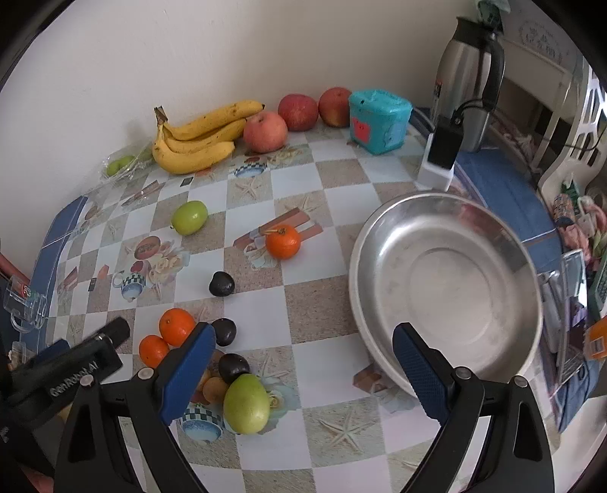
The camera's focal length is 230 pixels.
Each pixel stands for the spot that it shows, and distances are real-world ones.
[INFO] point x=267, y=64 → point x=333, y=202 length: 32.6 centimeters
[INFO] closest between point x=333, y=202 and point x=159, y=182: point x=333, y=202
[INFO] 3D distance between point x=155, y=286 and point x=304, y=383: 21.4 centimeters
[INFO] point x=293, y=353 z distance from camera: 20.2 centimeters
[INFO] point x=376, y=126 to point x=293, y=353 straight line: 31.0 centimeters
[INFO] depth to point x=155, y=286: 25.3 centimeters
